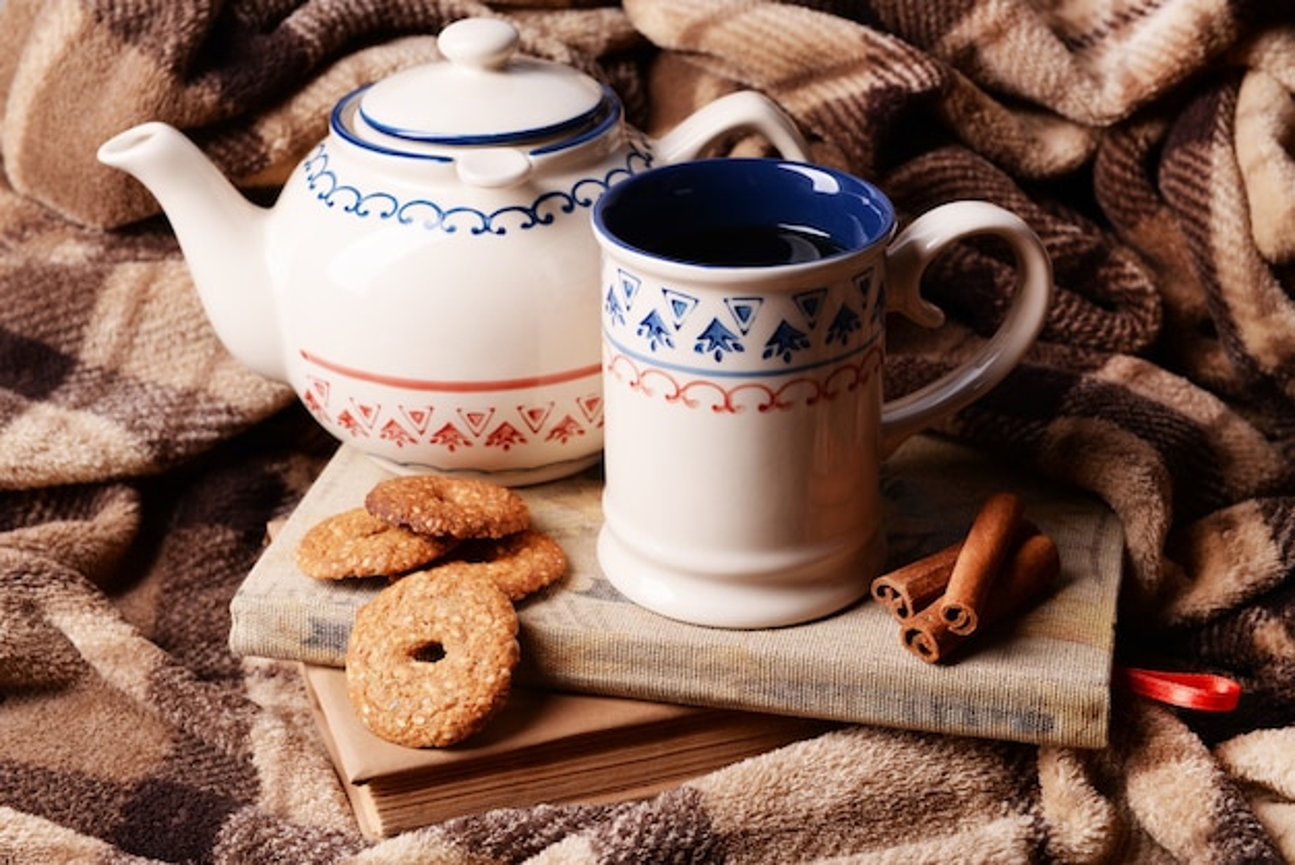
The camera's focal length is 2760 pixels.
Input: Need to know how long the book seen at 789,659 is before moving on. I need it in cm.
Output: 25.4 centimeters.
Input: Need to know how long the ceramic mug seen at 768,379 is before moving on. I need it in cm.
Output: 13.4 centimeters.
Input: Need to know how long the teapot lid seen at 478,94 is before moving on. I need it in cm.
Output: 7.3 centimeters.
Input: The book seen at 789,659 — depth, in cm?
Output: 78.9 centimeters.
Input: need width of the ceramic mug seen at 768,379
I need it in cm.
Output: 9.5 centimeters.
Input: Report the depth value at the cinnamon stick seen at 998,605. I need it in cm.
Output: 79.7 centimeters.
